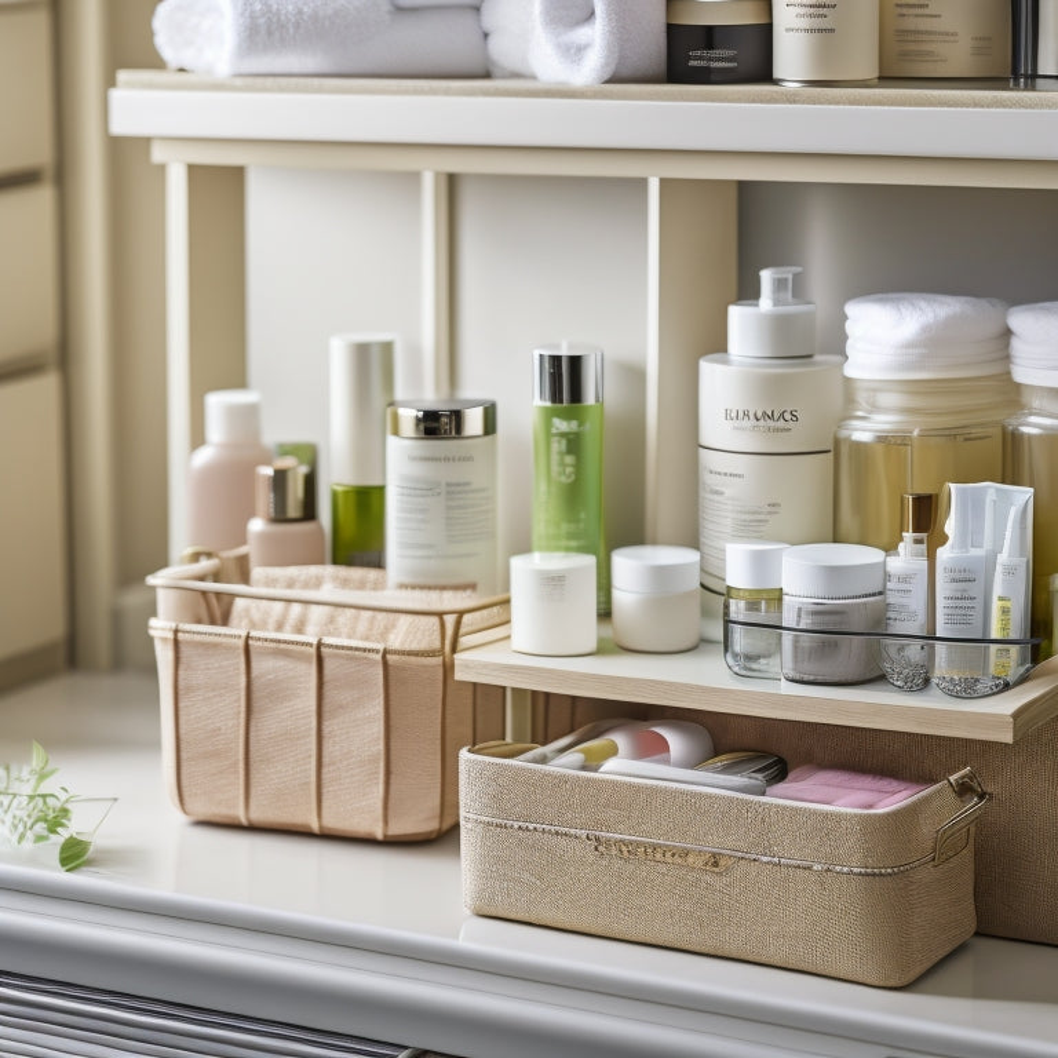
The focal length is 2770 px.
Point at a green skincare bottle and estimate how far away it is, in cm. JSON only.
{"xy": [569, 455], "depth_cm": 150.8}
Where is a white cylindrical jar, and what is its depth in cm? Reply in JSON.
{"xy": [441, 495], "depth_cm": 152.6}
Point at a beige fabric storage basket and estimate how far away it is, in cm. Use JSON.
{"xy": [721, 867], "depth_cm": 134.3}
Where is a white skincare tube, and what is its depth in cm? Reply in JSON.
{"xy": [962, 598], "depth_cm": 136.6}
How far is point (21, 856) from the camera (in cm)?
146.6
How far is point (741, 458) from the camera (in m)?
1.463
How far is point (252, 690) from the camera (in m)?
1.504
